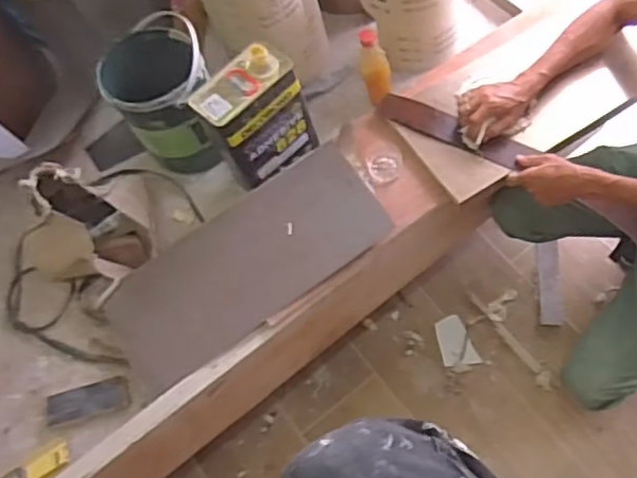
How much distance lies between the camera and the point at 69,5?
126.0 centimetres

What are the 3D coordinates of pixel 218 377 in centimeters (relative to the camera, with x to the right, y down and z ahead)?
(-14.6, 21.8, 110.6)

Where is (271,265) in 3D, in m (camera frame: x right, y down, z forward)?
(-0.066, 0.042, 1.129)

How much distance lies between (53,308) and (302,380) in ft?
1.572

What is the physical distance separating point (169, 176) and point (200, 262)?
229 millimetres

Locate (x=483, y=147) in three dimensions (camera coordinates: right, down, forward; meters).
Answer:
(0.285, -0.156, 1.107)

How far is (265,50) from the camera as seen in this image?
3.553 ft

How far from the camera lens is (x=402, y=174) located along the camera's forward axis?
1.146m

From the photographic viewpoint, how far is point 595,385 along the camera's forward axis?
3.715 feet

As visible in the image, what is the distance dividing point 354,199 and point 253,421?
56.2 centimetres

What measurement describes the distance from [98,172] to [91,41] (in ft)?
0.780

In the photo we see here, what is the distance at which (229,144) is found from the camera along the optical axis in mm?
1104

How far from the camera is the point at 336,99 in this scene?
4.308 feet

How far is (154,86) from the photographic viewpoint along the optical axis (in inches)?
48.02

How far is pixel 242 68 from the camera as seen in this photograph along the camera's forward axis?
1.089m

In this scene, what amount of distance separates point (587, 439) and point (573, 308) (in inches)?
11.01

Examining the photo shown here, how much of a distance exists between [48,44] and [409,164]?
2.440 feet

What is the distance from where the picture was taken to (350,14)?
133.4 centimetres
